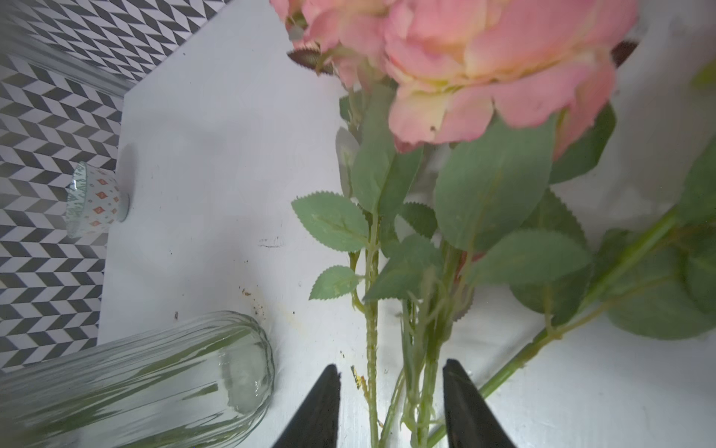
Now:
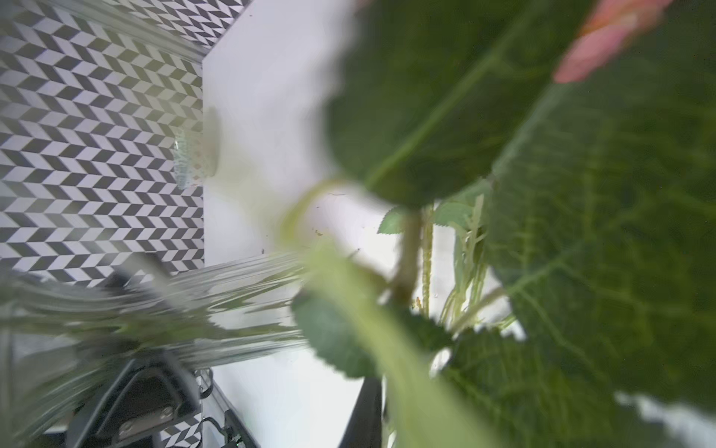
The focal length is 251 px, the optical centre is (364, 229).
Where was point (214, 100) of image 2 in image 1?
[135, 137]
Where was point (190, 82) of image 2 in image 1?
[105, 115]
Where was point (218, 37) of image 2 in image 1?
[147, 73]
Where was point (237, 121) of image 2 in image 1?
[160, 161]
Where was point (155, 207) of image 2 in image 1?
[30, 260]
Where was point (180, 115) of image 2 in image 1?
[87, 150]
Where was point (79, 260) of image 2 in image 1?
out of view
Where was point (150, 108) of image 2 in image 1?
[43, 140]
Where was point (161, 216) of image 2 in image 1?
[39, 272]
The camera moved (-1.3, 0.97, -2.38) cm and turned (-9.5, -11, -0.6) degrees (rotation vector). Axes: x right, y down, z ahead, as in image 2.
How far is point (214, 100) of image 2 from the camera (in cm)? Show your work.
In image 1: (135, 137)
Lens distortion: small, but non-square pixels can throw off triangulation
Depth ≈ 51.3 cm
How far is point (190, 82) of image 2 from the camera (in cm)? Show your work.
In image 1: (105, 115)
Lens distortion: small, but non-square pixels can throw off triangulation
Depth ≈ 54.3 cm
